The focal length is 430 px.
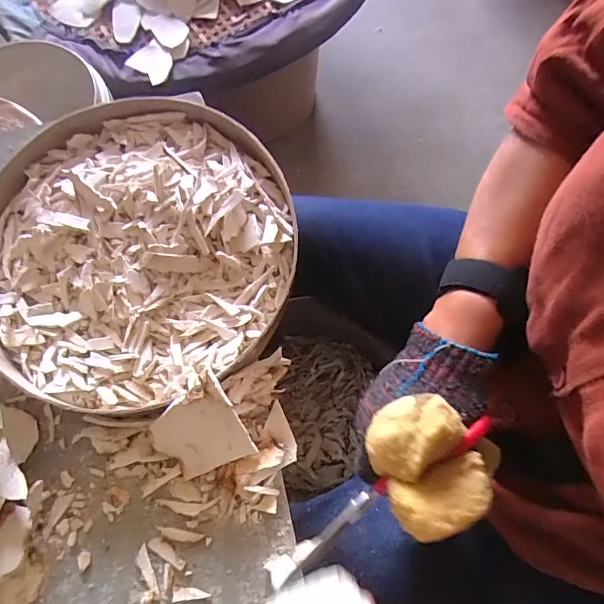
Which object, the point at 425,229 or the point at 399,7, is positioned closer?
the point at 425,229

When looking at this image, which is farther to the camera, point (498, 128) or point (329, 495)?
point (498, 128)

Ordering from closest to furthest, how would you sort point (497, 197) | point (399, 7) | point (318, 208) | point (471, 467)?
point (471, 467), point (497, 197), point (318, 208), point (399, 7)

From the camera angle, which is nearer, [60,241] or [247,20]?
[60,241]

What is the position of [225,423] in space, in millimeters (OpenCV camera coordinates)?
(-62, 98, 343)

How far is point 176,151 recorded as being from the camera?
431 millimetres

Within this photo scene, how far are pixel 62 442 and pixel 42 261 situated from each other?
0.169 meters

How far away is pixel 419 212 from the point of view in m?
0.483

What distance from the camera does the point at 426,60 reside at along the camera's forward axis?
1.162m

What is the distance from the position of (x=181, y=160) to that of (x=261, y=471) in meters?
0.296

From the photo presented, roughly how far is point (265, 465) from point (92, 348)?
184mm

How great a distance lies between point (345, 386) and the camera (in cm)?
74.8

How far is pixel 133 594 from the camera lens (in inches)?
13.42

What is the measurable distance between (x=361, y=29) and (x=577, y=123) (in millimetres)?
958

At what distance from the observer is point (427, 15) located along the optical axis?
1.134m

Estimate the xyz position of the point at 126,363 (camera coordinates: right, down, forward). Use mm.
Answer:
(-155, 54, 371)

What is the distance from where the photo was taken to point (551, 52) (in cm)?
27.7

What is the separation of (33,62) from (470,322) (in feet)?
2.864

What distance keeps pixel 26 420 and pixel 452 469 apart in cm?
35.6

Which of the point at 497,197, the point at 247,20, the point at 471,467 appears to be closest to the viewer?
the point at 471,467

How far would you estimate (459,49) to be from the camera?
1178 mm

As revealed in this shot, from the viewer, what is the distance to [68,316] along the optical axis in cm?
38.7

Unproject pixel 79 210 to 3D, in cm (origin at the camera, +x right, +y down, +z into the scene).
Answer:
(-21.4, -8.7, 40.0)
